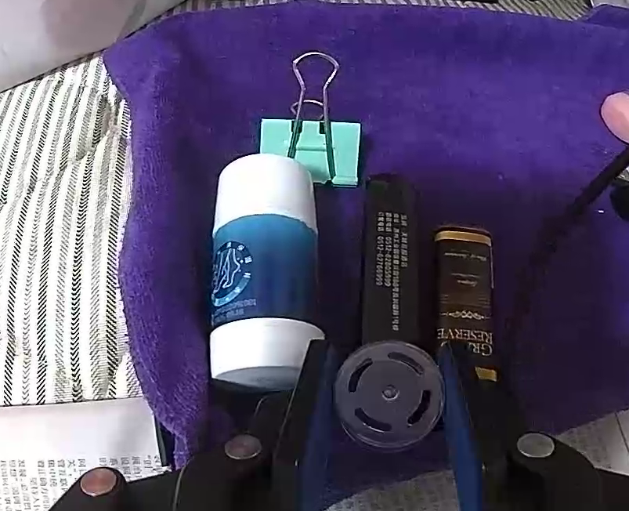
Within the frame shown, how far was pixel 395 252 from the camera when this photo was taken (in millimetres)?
173

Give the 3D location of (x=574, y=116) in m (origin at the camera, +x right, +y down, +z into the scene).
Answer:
(0.145, -0.079, 0.235)

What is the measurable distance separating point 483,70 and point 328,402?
0.690 feet

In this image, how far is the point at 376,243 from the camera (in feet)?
0.58

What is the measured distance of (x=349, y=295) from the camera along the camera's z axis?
0.18 metres

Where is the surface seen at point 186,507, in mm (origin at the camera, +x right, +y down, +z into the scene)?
(-21, 39, 66)

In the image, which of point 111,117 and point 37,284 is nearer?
point 37,284

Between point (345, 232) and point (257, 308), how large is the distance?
65 millimetres

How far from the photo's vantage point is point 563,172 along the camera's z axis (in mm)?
214

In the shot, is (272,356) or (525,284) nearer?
(272,356)

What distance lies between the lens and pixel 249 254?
14.5 centimetres

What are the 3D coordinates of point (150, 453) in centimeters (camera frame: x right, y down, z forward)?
(-5.7, 6.6, 14.7)

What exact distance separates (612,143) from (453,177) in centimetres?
11.1

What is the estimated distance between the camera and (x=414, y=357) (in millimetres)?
113

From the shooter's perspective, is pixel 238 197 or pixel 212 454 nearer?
pixel 212 454

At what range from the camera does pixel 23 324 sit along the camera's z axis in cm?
16.7

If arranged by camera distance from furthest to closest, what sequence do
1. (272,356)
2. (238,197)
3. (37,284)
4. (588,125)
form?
(588,125) → (37,284) → (238,197) → (272,356)

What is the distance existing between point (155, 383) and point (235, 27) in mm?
166

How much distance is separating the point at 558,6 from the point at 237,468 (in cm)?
39.9

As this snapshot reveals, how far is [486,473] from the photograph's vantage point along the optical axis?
0.233 feet

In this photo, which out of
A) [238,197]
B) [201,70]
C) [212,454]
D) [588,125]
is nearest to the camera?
[212,454]

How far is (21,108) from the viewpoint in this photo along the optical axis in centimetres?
22.3

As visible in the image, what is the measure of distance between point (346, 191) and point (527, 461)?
144mm
